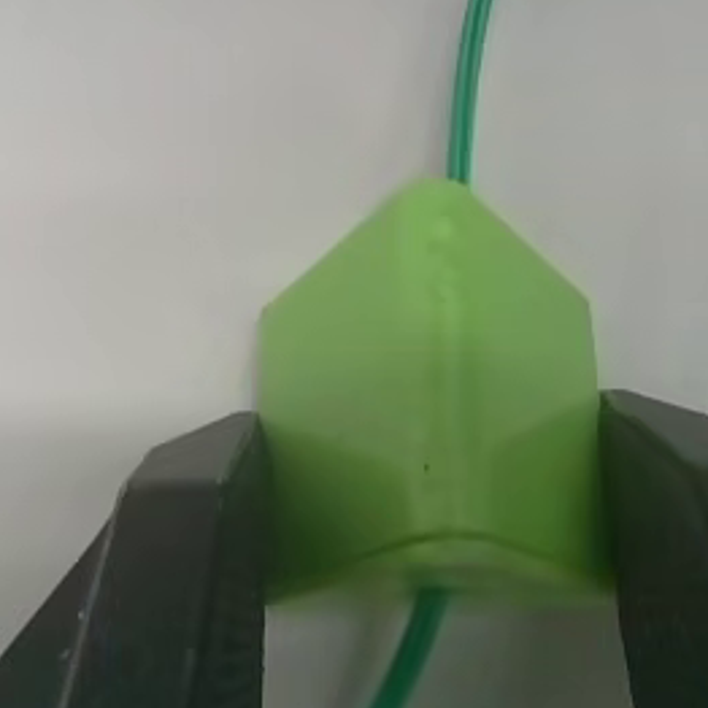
(1) What's the actual width across the light green block, in cm? Leave out the unit.
Solution: 3.0
(2) What's the camera depth reading for the light green block, in cm? Leave out the unit.
Solution: 8.5
